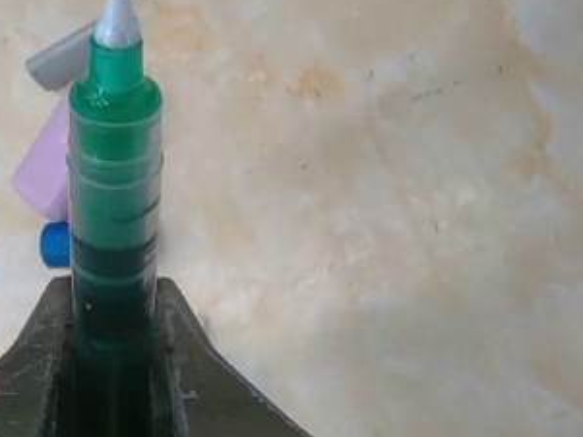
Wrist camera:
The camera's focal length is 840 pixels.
What distance separates the spot at x=80, y=381 from the camera in millimeters? 93 millimetres
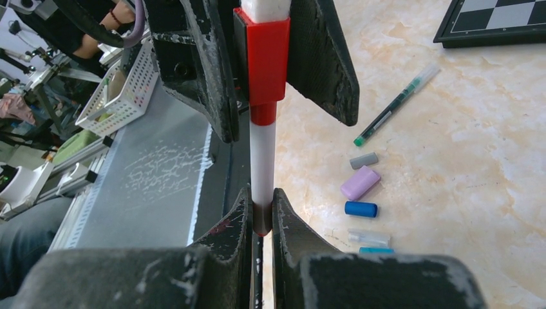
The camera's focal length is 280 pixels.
What distance separates the spot at x=76, y=103 from the camera in millimeters? 3216 millimetres
